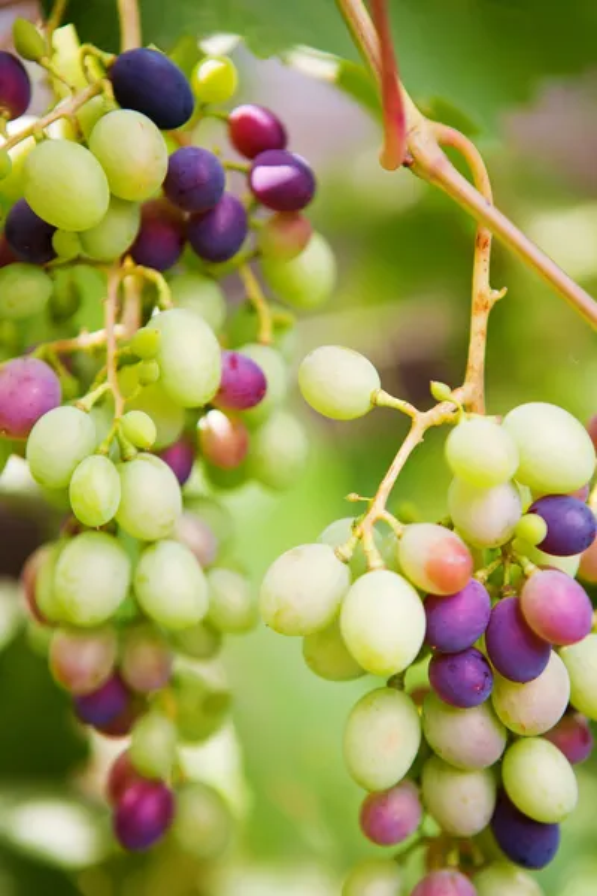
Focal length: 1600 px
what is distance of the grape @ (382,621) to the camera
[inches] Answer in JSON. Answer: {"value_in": 12.4}
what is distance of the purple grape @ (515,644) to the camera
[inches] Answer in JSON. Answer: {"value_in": 12.8}
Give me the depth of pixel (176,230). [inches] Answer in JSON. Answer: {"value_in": 14.8}
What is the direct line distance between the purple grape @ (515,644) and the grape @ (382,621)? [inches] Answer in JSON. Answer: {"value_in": 1.2}
